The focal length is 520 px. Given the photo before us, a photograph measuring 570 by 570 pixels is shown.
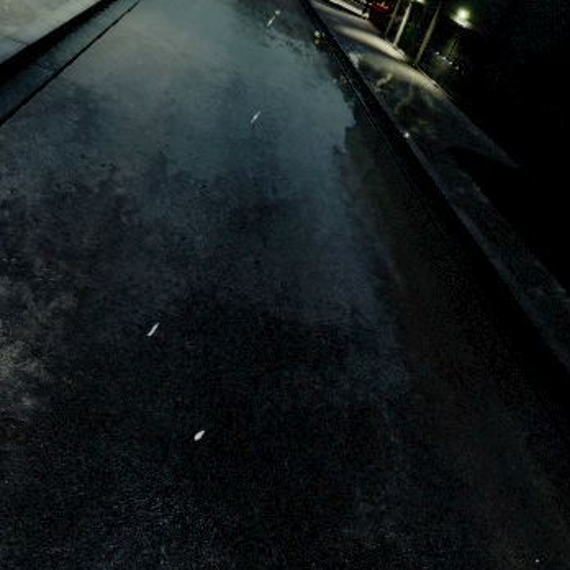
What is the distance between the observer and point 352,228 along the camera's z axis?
820cm

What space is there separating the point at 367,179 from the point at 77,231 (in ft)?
21.1

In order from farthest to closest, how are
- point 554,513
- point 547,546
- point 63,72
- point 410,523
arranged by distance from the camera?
point 63,72, point 554,513, point 547,546, point 410,523

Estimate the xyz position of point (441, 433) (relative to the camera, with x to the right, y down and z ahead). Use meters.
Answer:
(1.48, 1.40, 4.70)

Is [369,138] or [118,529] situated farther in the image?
[369,138]

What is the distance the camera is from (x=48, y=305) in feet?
14.5

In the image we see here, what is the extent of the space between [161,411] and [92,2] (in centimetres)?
1167

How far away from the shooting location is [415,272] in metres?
7.65

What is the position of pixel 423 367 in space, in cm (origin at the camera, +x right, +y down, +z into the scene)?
(151, 92, 557)

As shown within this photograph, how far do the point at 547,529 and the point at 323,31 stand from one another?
2693cm

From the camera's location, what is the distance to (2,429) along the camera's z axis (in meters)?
3.28

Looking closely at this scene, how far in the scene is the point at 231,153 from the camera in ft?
29.6

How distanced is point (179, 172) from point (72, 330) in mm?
3824

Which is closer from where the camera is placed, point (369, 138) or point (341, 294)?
point (341, 294)

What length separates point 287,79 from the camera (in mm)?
15455

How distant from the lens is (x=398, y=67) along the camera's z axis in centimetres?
2725

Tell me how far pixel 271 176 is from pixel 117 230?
356cm

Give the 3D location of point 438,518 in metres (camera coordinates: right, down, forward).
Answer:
(1.20, 1.82, 3.79)

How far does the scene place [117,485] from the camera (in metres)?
3.19

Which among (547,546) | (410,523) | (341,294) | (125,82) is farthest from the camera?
(125,82)

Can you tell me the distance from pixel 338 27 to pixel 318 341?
1305 inches

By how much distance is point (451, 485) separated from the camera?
163 inches

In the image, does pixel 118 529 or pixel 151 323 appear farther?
pixel 151 323
